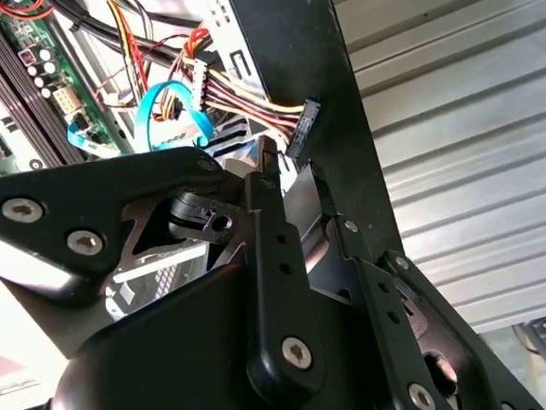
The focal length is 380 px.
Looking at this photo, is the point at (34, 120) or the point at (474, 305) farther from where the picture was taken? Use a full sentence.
When the point at (34, 120) and the point at (474, 305) are compared by camera distance, the farther is the point at (474, 305).
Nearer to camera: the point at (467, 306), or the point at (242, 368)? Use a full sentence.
Between the point at (467, 306) and the point at (242, 368), the one closer to the camera is the point at (242, 368).
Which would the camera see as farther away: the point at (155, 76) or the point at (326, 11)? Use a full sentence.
Between the point at (155, 76) and the point at (326, 11), the greater distance from the camera belongs to the point at (155, 76).
